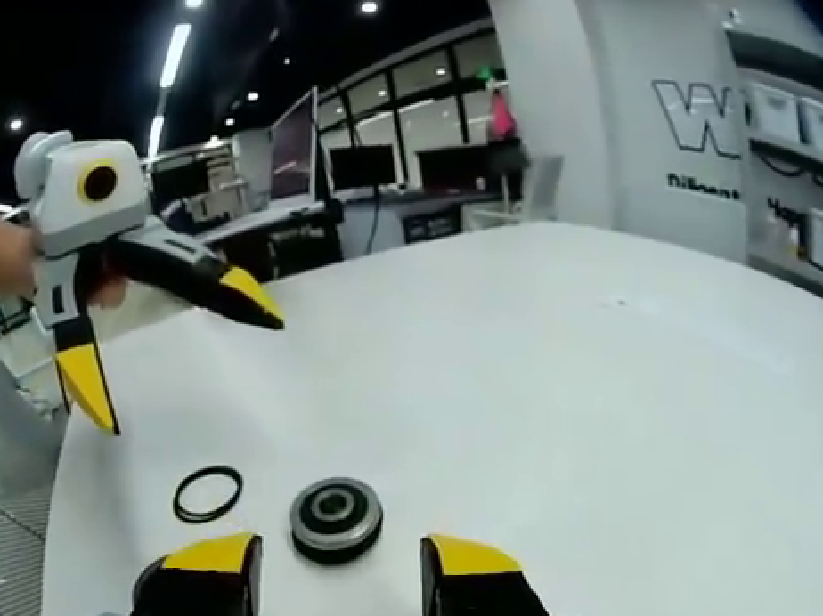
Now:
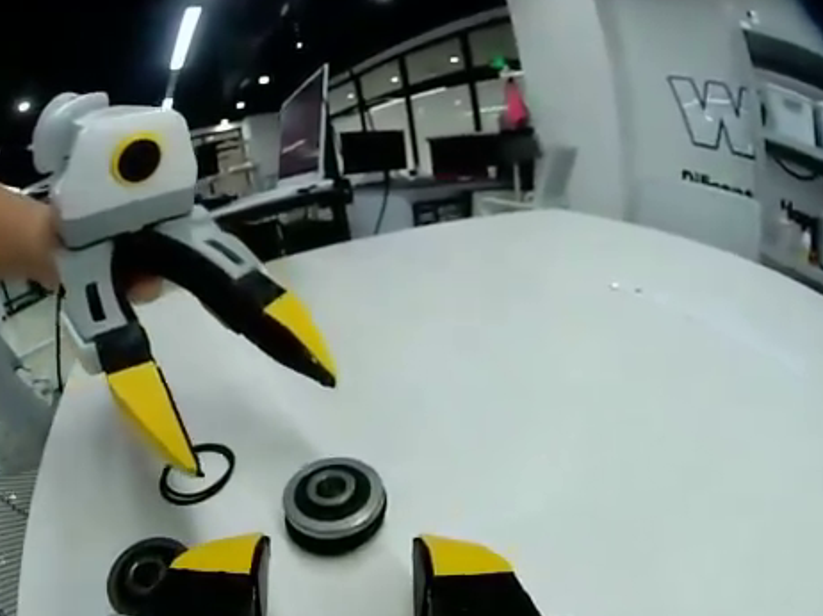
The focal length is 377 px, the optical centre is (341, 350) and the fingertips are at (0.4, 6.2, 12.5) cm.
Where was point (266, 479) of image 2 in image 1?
[273, 499]
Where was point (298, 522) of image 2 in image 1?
[303, 535]
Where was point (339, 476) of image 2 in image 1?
[340, 494]
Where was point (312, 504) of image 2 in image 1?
[316, 520]
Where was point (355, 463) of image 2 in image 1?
[354, 483]
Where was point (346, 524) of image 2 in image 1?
[347, 536]
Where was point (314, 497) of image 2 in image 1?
[317, 513]
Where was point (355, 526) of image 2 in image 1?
[354, 538]
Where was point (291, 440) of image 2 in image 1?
[295, 461]
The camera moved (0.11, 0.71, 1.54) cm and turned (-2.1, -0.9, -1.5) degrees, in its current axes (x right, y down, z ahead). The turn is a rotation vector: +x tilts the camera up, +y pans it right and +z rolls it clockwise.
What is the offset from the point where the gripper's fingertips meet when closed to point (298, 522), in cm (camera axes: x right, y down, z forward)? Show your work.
Match in image 1: (303, 535)
Lens distortion: too large to triangulate
Depth ≈ 13.5 cm
Right of the camera ≈ -1.7 cm
Down from the camera ≈ 6.7 cm
From the fingertips = (right, down, depth) - fingertips = (-1.7, 6.7, 13.5) - (0.4, 6.2, 12.5) = (-2.1, 0.5, 1.0) cm
Would the fingertips close on that exact spot? maybe
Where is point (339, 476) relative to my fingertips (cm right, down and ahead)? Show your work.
Match in image 1: (340, 494)
Lens distortion: small
With the camera's turn undone = (340, 494) rotated by (2.1, 0.9, 1.5) degrees = (342, 478)
Parallax in x = 342 - 339 = 3 px, too small to triangulate
Depth ≈ 15.1 cm
Right of the camera ≈ -0.1 cm
Down from the camera ≈ 5.3 cm
From the fingertips = (right, down, depth) - fingertips = (-0.1, 5.3, 15.1) - (0.4, 6.2, 12.5) = (-0.5, -0.9, 2.6) cm
Would the fingertips close on that exact spot? no
